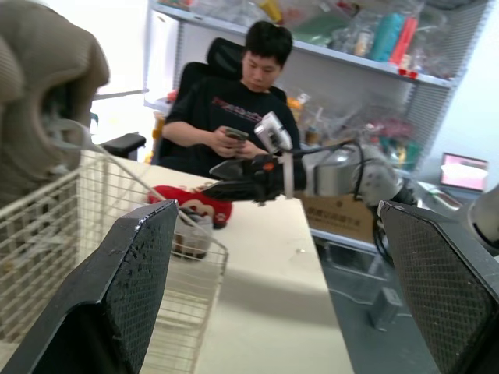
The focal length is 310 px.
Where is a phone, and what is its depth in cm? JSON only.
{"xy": [236, 134], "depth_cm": 100.5}
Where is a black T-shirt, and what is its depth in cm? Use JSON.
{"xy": [217, 103], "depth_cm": 122.2}
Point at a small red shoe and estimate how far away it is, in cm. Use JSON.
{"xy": [192, 199], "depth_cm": 56.6}
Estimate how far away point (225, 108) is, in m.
1.216
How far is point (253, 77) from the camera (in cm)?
116.4
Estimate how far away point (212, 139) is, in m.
1.073
